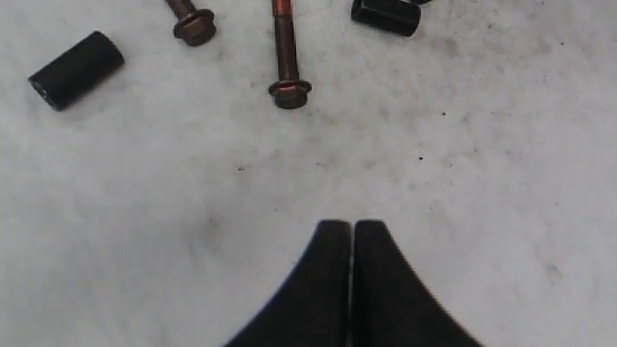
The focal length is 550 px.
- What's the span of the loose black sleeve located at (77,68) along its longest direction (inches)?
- about 1.4 in
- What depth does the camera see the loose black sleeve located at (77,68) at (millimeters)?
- about 229 mm
